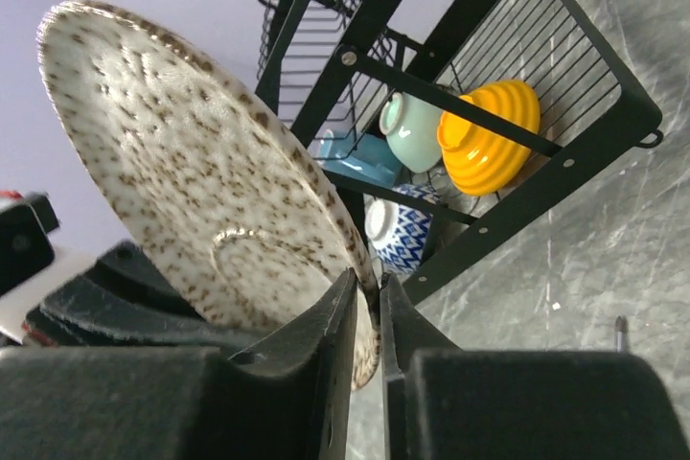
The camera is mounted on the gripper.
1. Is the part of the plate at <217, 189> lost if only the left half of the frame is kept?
no
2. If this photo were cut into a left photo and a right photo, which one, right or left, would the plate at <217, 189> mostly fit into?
left
